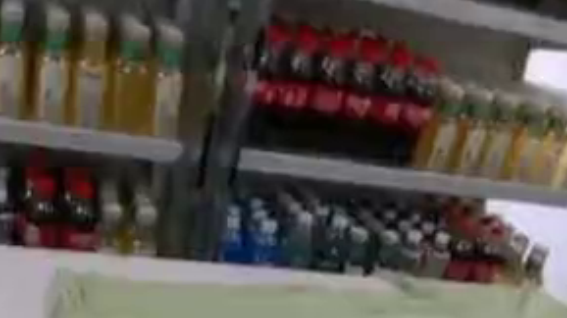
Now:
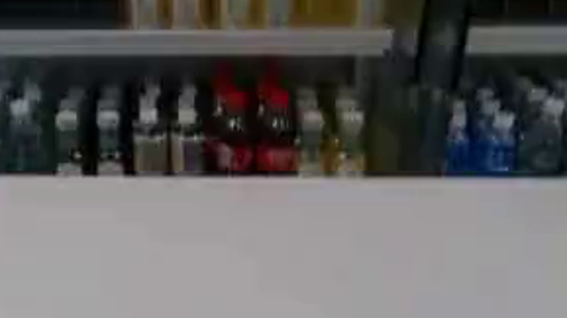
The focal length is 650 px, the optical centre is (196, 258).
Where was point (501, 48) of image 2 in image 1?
[265, 168]
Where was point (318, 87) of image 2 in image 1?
[120, 182]
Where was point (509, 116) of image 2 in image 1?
[273, 223]
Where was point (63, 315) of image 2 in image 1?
out of view
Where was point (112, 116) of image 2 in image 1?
out of view
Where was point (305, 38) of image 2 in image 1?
[110, 140]
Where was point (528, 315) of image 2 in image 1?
out of view
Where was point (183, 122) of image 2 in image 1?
out of view
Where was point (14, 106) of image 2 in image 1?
out of view
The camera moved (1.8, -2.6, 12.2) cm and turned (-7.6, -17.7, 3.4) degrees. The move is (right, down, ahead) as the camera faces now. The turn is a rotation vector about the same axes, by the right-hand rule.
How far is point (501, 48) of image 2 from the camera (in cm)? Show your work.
In image 1: (265, 168)
Lens distortion: small
Corrected for the turn = (265, 168) rotated by (7.6, 17.7, -3.4) degrees = (479, 54)
Shift in x = 479 − 501 = -22 px
Pixels from centre = 479 − 196 = 283 px
Depth = (focal length × move right − pixels from centre × move ahead) / shift = (650 × 1.8 − 283 × 12.2) / (-22) = (1170 − 3452.6) / (-22) = -2282.6 / (-22) = 103.8 cm
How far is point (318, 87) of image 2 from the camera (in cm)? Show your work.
In image 1: (120, 182)
Lens distortion: small
Corrected for the turn = (120, 182) rotated by (7.6, 17.7, -3.4) degrees = (316, 89)
Shift in x = 316 − 318 = -2 px, too small to triangulate
Depth by eye ≈ 125.7 cm
